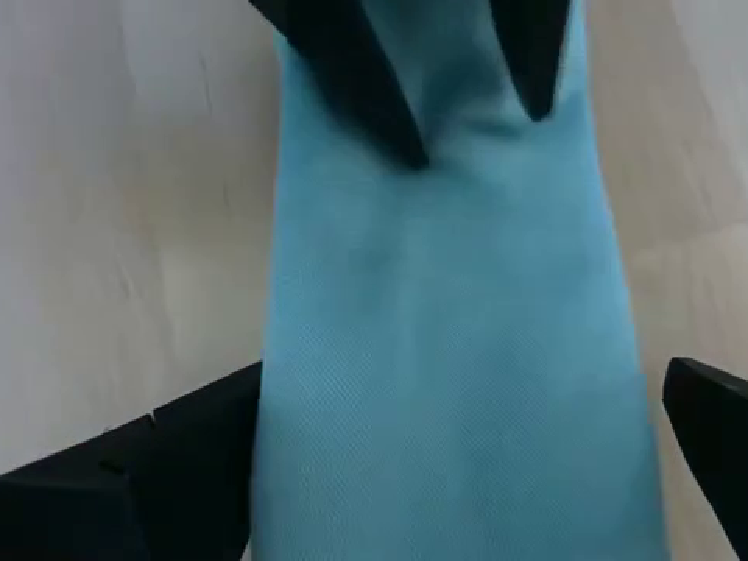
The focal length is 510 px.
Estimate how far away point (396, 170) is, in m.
0.116
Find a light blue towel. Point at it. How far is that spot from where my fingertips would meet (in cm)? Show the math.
Where the fingertips would meet: pixel (473, 374), depth ~ 11.0 cm
Light blue towel: pixel (455, 443), depth ~ 10.3 cm
Forward = object depth - fingertip depth = 10.3 - 11.0 = -0.7 cm
Right of the fingertips ~ -0.4 cm
Down from the fingertips ~ 1.3 cm
Total distance = sqrt(forward**2 + right**2 + down**2) = sqrt((-0.7)**2 + (-0.4)**2 + 1.3**2) = 1.5 cm
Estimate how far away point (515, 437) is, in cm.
10.4
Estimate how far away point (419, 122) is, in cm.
11.9
